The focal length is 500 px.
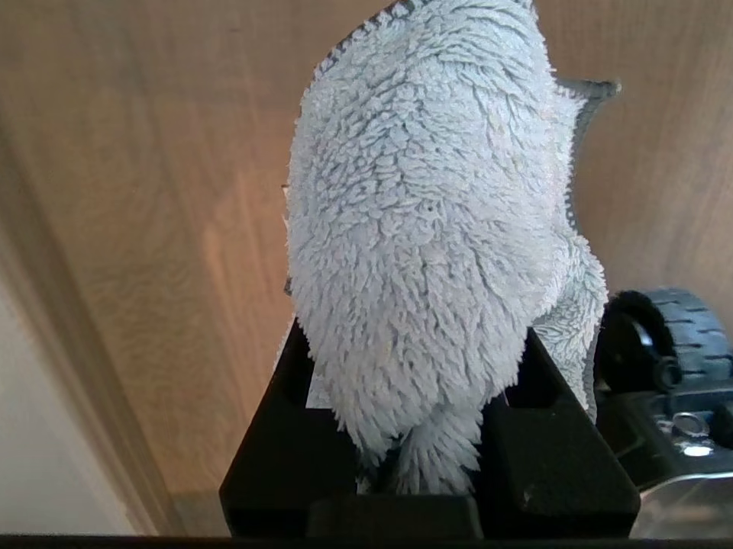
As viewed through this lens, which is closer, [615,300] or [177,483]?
[615,300]

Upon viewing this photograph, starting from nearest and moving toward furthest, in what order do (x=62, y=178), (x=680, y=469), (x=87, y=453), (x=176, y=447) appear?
(x=680, y=469)
(x=62, y=178)
(x=87, y=453)
(x=176, y=447)

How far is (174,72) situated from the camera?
1.306ft

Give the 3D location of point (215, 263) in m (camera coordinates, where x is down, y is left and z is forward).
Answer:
(-0.011, 0.153, 0.503)

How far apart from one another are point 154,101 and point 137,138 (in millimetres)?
37

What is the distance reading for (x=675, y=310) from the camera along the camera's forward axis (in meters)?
0.49

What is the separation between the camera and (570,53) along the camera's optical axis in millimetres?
423

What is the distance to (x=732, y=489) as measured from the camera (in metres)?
0.36

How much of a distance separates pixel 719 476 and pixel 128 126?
530 mm

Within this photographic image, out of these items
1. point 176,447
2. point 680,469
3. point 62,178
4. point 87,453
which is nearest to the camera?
point 680,469

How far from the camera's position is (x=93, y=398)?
520 mm

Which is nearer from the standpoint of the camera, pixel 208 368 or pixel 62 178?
pixel 62 178

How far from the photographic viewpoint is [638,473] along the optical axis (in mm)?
363

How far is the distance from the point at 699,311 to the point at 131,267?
55.9cm

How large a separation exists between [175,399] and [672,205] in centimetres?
59.9

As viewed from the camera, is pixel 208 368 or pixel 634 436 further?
pixel 208 368

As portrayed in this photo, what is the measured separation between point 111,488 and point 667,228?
2.230 ft

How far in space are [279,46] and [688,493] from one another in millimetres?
456

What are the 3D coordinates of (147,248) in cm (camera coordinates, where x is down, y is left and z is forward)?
(-2.5, 21.4, 48.3)

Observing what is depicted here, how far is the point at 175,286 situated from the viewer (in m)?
0.51

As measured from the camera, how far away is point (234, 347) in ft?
1.86

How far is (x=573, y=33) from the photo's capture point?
415 mm

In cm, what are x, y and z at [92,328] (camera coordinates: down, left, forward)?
(5.8, 29.3, 52.5)
